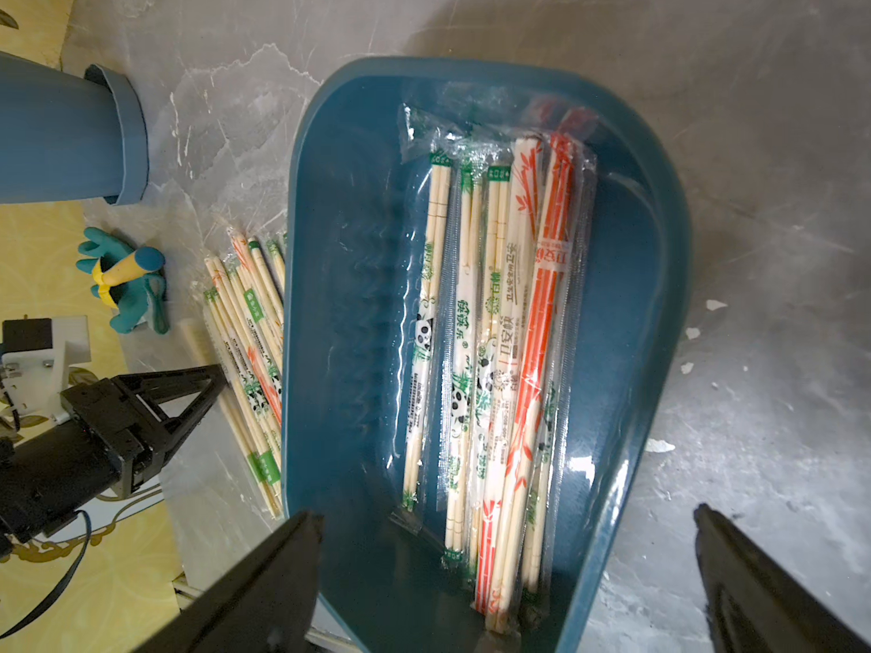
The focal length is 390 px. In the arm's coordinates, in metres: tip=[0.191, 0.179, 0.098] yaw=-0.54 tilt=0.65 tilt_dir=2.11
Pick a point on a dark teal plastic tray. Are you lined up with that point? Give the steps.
Dark teal plastic tray: at (392, 596)
Where the gripper would land if it went straight down: (610, 402)
Error right in the picture ~ -0.094 m
Error up in the picture ~ -0.109 m
Picture right, in the arm's axes = (cos(yaw), sin(yaw)) = (cos(-0.54), sin(-0.54)) = (0.858, -0.514)
Picture up, in the arm's axes = (-sin(yaw), cos(yaw)) = (0.514, 0.858)
Move = error right * picture right + error up * picture up = -0.094 * (0.858, -0.514) + (-0.109) * (0.514, 0.858) = (-0.137, -0.045) m
Goal = tip + move = (0.191, 0.179) + (-0.137, -0.045) = (0.054, 0.134) m
Length of the move = sqrt((-0.137)**2 + (-0.045)**2) = 0.144 m
Lined up (within 0.02 m)? 0.144 >= 0.02, so no
